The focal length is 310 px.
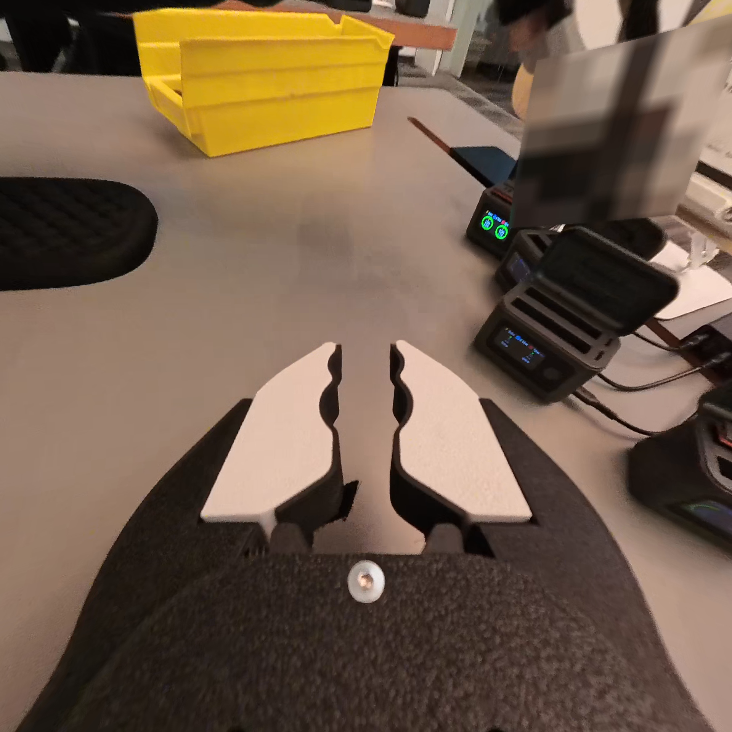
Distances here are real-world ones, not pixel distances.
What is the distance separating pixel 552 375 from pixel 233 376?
213mm

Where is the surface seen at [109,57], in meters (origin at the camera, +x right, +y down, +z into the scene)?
(-0.567, -0.682, 0.678)

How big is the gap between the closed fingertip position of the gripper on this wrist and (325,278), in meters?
0.150

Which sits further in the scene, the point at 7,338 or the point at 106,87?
the point at 106,87

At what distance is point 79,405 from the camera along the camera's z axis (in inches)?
7.11

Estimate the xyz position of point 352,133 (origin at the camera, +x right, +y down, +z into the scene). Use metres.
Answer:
(-0.021, -0.350, 0.463)

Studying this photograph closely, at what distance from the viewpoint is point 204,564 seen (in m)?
0.055

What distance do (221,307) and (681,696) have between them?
26.5 centimetres

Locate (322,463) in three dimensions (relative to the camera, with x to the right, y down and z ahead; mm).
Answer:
(-10, 23, 74)

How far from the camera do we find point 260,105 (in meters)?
0.357

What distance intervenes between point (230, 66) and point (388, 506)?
0.433 metres

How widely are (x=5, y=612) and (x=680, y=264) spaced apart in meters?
0.600

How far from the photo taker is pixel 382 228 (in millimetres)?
330

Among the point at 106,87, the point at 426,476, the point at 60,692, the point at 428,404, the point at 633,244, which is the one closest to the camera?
the point at 60,692

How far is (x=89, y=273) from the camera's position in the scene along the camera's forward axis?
229 mm

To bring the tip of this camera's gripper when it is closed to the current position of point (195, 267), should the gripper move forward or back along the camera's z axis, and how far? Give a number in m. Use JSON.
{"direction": "forward", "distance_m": 0.114}

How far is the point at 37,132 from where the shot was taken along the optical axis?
0.345 m

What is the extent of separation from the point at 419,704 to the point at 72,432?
21.7cm

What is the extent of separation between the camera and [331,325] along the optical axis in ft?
0.793

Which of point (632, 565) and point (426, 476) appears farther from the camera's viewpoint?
point (632, 565)

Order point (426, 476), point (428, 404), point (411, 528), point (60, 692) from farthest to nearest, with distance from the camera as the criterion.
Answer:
point (411, 528), point (428, 404), point (426, 476), point (60, 692)

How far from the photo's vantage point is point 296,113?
15.38 inches

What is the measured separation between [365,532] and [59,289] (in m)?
0.275

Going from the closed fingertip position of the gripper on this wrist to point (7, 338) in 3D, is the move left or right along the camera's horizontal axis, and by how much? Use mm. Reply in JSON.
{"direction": "left", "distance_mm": 232}

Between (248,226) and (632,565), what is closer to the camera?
(632,565)

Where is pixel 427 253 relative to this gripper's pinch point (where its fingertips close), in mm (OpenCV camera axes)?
(63, -106, 170)

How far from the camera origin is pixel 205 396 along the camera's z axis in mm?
194
